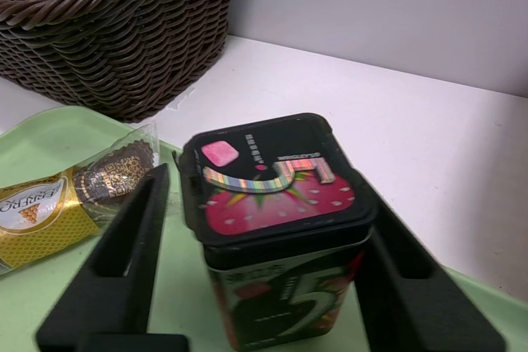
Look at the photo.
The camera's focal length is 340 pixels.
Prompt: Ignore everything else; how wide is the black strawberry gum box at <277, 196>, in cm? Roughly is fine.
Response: 4cm

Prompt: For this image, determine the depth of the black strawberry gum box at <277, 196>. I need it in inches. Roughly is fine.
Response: 3in

